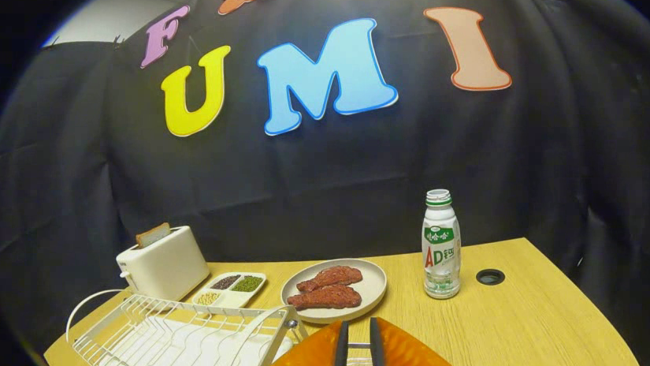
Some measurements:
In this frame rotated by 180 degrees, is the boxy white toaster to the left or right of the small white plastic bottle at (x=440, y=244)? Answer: right
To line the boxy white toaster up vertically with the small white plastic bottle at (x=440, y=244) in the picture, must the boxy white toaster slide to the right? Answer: yes
